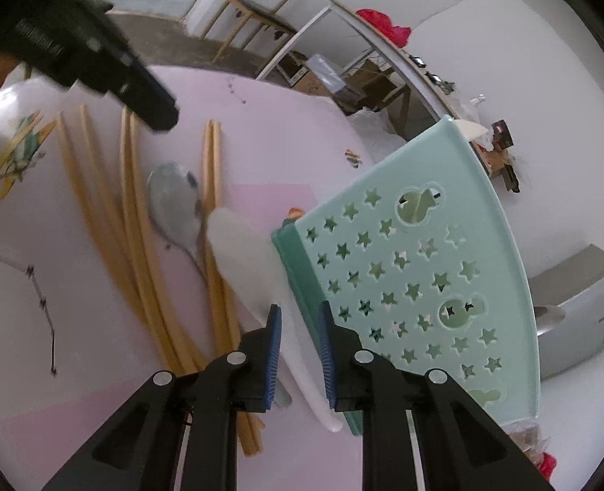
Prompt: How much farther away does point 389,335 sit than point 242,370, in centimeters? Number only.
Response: 6.7

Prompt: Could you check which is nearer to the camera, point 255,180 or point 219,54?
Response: point 255,180

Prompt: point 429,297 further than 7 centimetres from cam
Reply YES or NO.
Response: YES

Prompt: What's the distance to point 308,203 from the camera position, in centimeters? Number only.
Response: 25.3

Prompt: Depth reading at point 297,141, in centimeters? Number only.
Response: 29.5

